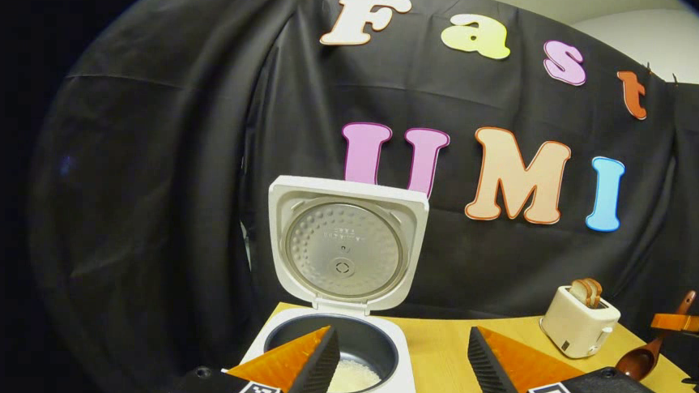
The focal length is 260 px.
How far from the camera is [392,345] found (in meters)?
0.333

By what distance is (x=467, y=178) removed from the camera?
2.187 feet

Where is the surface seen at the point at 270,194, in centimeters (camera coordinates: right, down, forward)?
(-11.6, -0.4, 36.7)

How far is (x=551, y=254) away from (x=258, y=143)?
98.0 cm

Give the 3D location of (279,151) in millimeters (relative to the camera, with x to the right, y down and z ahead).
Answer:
(-208, -147, 725)

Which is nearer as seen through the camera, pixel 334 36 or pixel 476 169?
pixel 476 169

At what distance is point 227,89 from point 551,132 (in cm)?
93.8

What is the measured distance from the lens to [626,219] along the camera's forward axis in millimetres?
467

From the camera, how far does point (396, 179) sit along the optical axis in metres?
0.733

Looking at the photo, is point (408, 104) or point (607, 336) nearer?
point (607, 336)

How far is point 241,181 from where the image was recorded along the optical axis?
2.365ft

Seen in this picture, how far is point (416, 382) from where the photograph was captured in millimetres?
386

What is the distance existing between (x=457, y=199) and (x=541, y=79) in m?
0.534

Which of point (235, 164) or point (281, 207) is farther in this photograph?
point (235, 164)

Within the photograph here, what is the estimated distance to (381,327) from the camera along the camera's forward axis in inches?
15.26

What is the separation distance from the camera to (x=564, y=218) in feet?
1.932

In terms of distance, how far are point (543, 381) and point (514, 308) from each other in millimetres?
853
